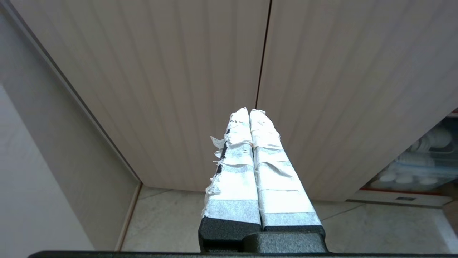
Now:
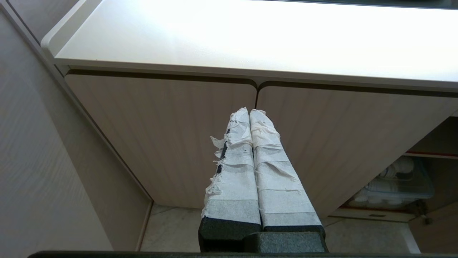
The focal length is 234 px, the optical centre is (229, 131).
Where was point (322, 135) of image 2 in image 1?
[359, 64]
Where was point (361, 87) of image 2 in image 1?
out of view
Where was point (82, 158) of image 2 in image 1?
[33, 106]
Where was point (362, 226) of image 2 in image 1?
[386, 212]
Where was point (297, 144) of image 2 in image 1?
[323, 83]
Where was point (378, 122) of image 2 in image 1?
[450, 32]
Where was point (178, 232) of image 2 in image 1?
[171, 218]
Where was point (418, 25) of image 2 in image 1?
out of view
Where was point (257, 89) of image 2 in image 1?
out of view
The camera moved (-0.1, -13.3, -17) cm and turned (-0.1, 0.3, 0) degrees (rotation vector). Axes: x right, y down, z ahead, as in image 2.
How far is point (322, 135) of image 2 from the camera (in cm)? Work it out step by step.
Match in image 1: (359, 64)
Lens distortion: small
Corrected for the turn = (359, 64) rotated by (0.1, -0.3, 0) degrees = (357, 64)
Disparity in y = 64 - 135 = -71 px
Pixels from centre = 64 - 131 = -67 px
Depth = (focal length * move down - pixels from centre * move ahead) / disparity = (234 * (-13.3) - (-67) * (-17)) / (-71) = (-3112.2 - 1139) / (-71) = -4251.2 / (-71) = 59.9 cm
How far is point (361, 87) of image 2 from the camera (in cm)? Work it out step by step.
Match in image 1: out of view, so can't triangulate
Depth by eye ~ 46.5 cm
